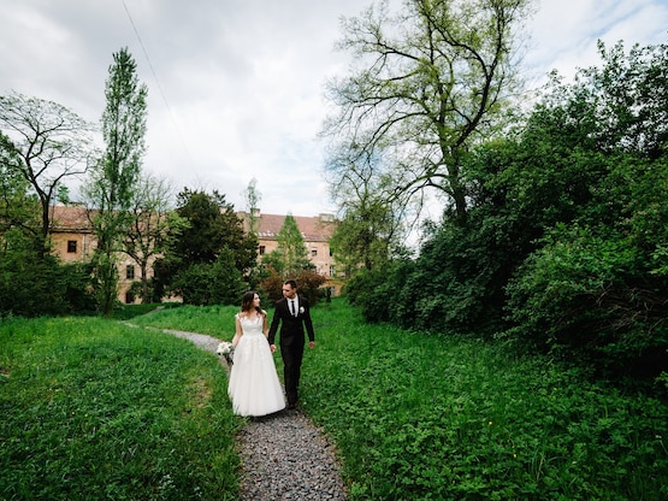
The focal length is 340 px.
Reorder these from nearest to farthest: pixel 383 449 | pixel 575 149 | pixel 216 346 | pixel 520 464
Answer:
pixel 520 464 → pixel 383 449 → pixel 575 149 → pixel 216 346

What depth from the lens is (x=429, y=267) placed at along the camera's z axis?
12.3 m

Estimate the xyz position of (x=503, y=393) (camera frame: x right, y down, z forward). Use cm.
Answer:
(246, 206, 491)

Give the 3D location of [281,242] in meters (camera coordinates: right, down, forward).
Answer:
(-6.45, -0.98, 42.76)

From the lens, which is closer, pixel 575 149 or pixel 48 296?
pixel 575 149

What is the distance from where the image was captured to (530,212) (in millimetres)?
8282

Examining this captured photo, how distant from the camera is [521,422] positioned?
4.01m

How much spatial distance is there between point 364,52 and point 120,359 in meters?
13.3

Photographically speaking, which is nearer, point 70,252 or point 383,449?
point 383,449

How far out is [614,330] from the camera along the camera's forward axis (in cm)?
461

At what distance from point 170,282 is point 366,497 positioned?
37.1 meters

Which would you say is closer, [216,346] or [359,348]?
[359,348]

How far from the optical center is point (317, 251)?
192 ft

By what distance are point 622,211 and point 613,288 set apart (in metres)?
1.22

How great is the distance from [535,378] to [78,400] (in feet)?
23.0

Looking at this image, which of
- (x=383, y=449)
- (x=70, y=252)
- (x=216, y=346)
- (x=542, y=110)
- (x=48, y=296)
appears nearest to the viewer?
(x=383, y=449)

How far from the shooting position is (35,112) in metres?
20.8

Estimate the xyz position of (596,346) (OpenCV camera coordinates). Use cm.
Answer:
(386, 140, 494)

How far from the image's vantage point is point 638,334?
166 inches

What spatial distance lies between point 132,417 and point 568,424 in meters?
5.55

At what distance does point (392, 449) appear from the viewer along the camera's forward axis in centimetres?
380

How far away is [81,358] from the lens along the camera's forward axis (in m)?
7.79

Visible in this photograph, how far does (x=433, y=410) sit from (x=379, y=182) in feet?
37.0
